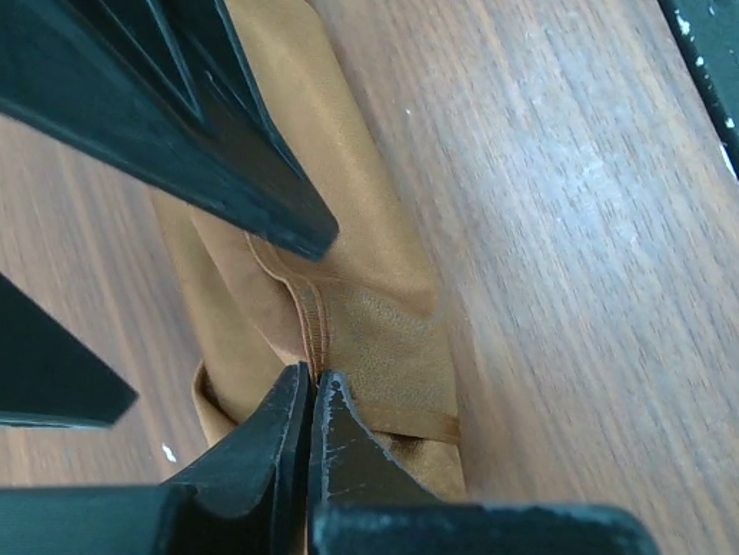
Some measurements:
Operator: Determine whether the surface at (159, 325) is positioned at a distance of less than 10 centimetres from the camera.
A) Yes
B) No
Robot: B
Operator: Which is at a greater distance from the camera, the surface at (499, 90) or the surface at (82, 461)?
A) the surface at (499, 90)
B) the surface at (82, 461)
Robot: B
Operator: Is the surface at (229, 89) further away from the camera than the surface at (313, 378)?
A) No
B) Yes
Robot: A
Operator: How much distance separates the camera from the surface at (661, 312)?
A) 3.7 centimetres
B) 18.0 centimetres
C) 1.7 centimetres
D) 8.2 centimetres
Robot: B
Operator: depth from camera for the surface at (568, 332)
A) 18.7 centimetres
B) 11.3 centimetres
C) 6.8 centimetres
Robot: A
